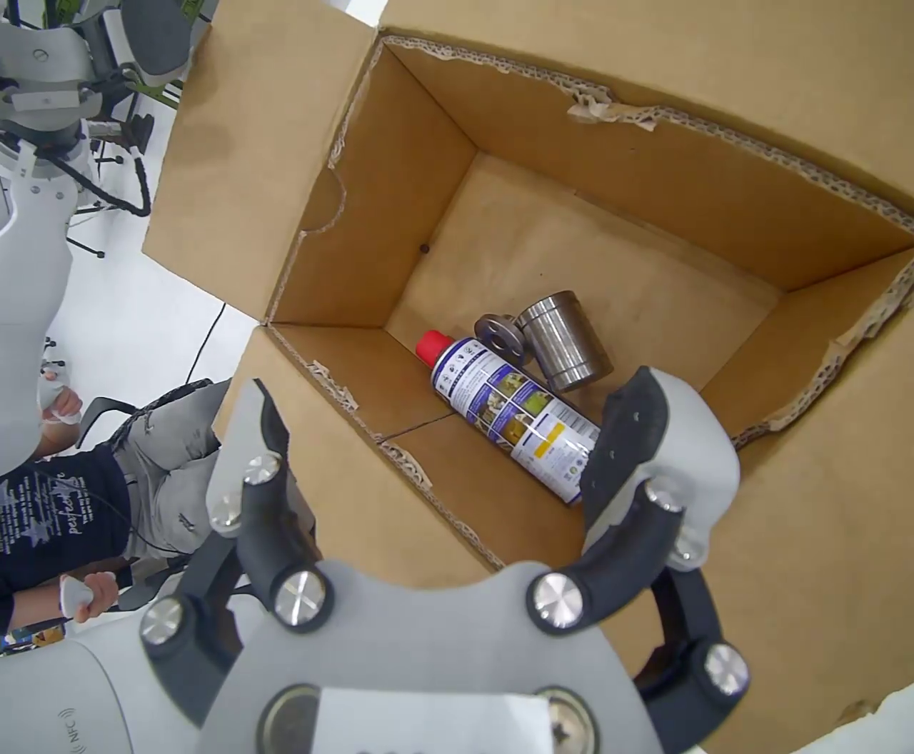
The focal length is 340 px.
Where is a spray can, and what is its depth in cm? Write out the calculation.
Pixel: (515, 416)
Opposite edges: (485, 436), (533, 379)
Size in pixels = √((533 - 485)² + (436 - 379)²) = 75 px
Actual size ≈ 6.2 cm
Depth = focal length × actual size / size in pixels = 340 × 6.2 / 75 = 28.1 cm
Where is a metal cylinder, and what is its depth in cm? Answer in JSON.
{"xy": [564, 348], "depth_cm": 26.6}
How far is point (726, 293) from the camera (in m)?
0.247
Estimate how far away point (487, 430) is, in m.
0.289
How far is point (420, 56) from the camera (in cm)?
20.4
